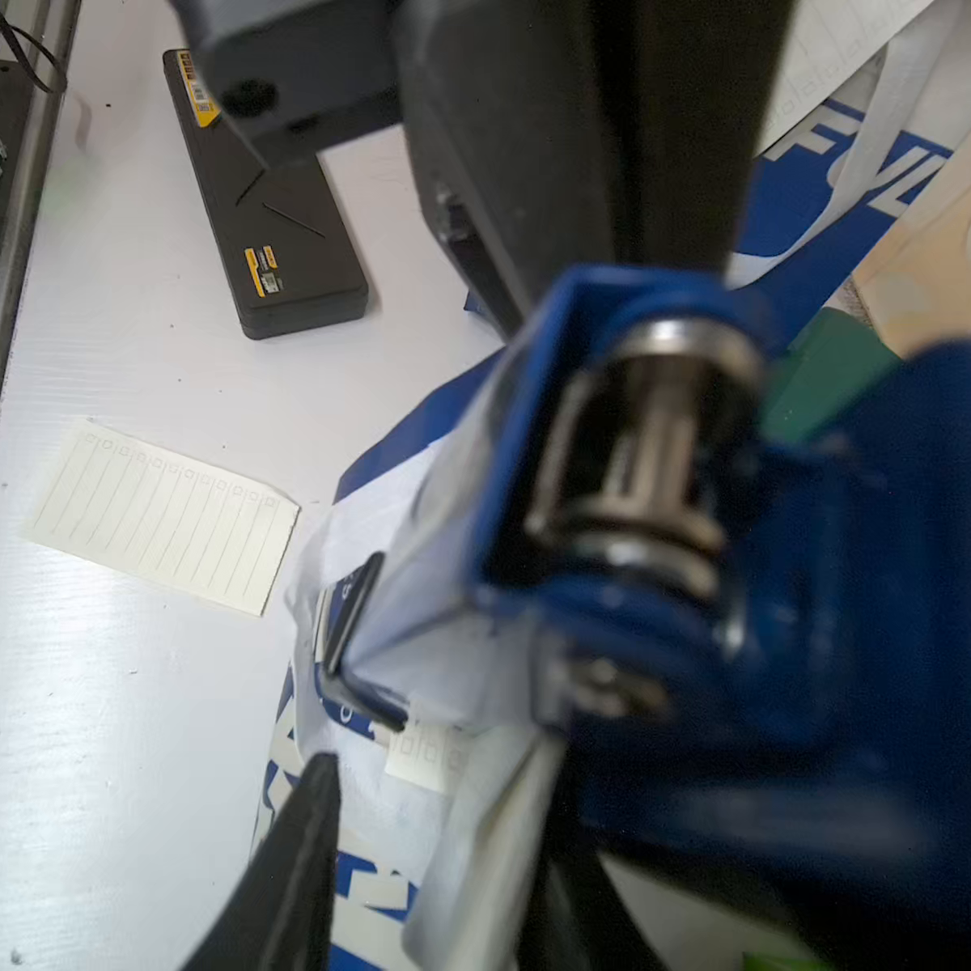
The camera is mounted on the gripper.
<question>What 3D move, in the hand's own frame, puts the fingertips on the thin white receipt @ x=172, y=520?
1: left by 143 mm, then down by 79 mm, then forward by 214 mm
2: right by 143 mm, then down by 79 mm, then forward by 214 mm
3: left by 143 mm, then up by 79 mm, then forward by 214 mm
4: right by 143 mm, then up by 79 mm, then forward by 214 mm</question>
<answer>1</answer>
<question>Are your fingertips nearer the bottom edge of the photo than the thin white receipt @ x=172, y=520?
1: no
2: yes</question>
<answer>2</answer>
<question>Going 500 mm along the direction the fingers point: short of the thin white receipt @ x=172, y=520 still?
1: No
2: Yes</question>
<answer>1</answer>
